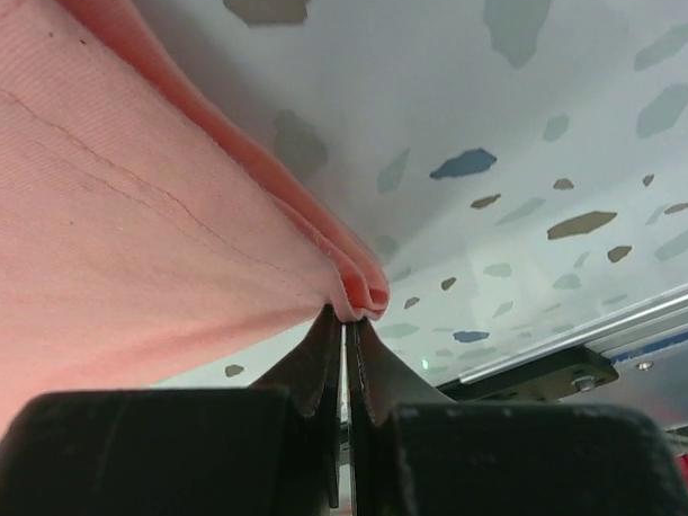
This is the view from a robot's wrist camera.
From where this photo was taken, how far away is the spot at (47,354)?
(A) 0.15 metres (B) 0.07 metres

A

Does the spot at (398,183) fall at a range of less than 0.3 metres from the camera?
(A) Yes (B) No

A

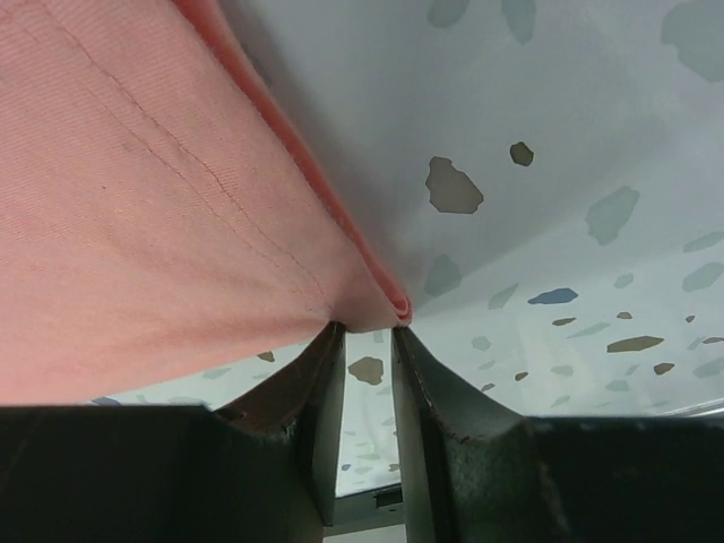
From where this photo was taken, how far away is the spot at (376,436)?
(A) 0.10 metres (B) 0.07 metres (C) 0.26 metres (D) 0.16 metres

C

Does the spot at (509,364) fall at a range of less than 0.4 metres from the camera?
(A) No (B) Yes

B

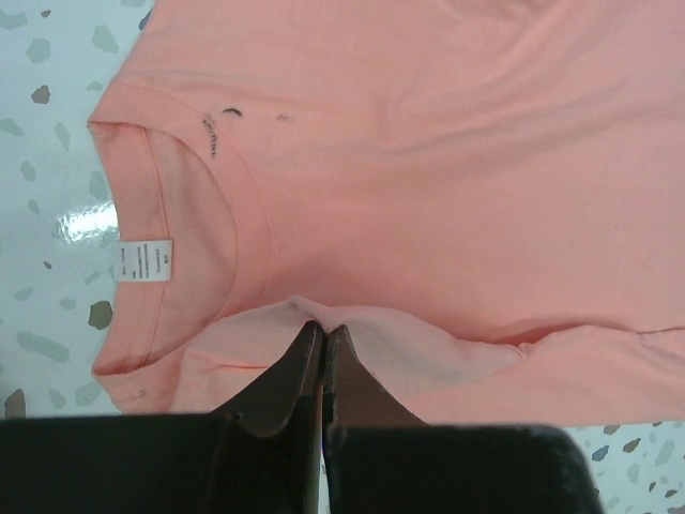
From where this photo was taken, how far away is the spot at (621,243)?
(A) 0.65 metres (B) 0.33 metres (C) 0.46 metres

B

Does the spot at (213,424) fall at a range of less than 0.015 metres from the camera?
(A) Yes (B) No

B

